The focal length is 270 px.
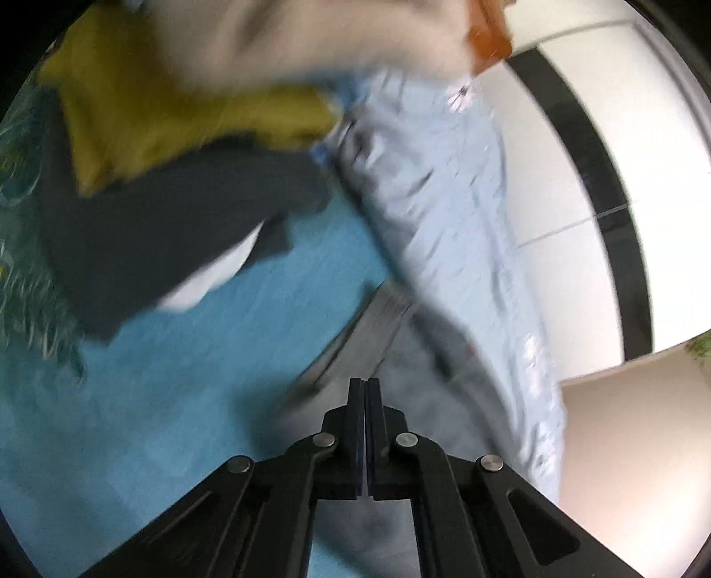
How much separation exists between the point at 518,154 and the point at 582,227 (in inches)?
22.96

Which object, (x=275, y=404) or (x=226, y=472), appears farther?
(x=275, y=404)

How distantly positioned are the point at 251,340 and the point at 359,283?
168mm

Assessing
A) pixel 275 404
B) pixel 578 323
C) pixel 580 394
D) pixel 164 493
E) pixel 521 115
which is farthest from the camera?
pixel 580 394

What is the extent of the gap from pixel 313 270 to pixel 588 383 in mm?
3764

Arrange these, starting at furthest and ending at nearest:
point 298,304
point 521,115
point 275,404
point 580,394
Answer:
point 580,394 → point 521,115 → point 298,304 → point 275,404

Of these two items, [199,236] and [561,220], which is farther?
[561,220]

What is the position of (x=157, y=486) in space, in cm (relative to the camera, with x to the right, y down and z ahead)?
(-15.0, 12.7, 12.7)

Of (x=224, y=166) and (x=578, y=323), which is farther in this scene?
(x=578, y=323)

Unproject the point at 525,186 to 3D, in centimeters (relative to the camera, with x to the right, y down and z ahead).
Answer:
(97.3, -75.0, 128.7)

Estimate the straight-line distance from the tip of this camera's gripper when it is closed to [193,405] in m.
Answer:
0.140

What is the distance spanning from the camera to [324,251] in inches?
12.64

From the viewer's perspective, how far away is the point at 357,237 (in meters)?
0.372

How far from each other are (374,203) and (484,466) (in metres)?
0.338

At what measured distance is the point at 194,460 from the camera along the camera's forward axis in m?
0.158

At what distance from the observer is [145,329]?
0.158 meters

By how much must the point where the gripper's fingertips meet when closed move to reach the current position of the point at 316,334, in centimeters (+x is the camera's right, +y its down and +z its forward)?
(-4.7, -1.3, 15.3)

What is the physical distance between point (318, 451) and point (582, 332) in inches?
80.72

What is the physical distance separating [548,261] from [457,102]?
1.273 meters

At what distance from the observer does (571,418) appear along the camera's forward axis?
2315mm

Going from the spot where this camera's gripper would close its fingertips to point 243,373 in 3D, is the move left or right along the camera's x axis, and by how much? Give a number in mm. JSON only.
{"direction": "left", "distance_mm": 100}

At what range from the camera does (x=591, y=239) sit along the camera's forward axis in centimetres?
117.4

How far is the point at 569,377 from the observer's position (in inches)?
63.59

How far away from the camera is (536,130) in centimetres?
108.0

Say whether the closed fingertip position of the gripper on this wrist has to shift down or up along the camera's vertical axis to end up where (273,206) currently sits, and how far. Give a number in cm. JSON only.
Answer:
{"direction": "up", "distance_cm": 11.6}

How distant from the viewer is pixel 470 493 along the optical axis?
6.5 cm

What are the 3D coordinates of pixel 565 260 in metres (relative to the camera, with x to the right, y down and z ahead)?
(1.261, -0.330, 1.334)
